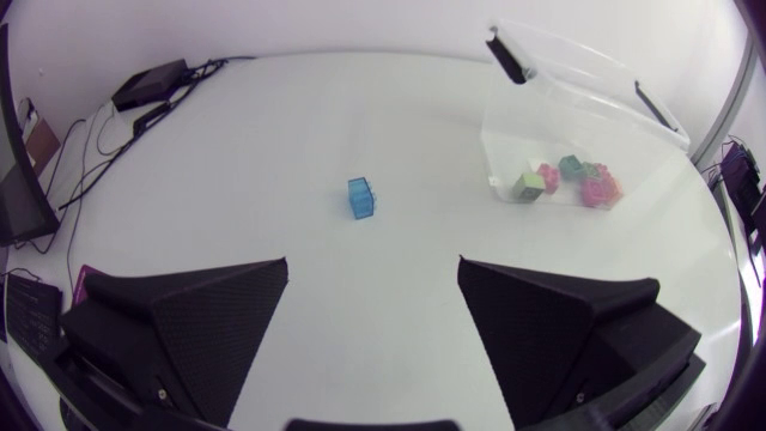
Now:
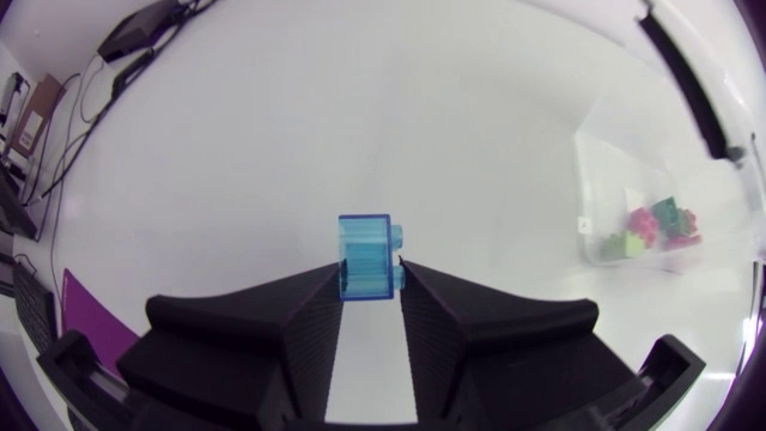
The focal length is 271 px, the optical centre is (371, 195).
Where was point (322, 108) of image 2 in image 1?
[312, 135]
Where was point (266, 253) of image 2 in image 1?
[283, 212]
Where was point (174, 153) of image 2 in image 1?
[205, 167]
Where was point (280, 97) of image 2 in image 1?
[284, 131]
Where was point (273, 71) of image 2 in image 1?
[276, 116]
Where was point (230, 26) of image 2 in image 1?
[236, 89]
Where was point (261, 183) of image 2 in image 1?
[277, 176]
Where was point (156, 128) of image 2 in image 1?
[186, 153]
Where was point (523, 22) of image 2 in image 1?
[444, 72]
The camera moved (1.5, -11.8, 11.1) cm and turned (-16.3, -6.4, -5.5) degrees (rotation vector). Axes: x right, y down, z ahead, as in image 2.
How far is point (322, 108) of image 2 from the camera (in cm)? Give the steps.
In image 1: (312, 135)
Lens distortion: small
Corrected for the turn = (312, 135) rotated by (16.3, 6.4, 5.5) degrees = (349, 43)
Disparity in y = 43 − 108 = -65 px
Pixels from centre = 43 − 195 = -152 px
Depth = (focal length × move down − pixels from centre × move ahead) / disparity = (271 × (-11.8) − (-152) × 11.1) / (-65) = (-3197.8 − (-1687.2)) / (-65) = -1510.6 / (-65) = 23.2 cm
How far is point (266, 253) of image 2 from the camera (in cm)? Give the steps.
In image 1: (283, 212)
Lens distortion: too large to triangulate
Depth ≈ 19.1 cm
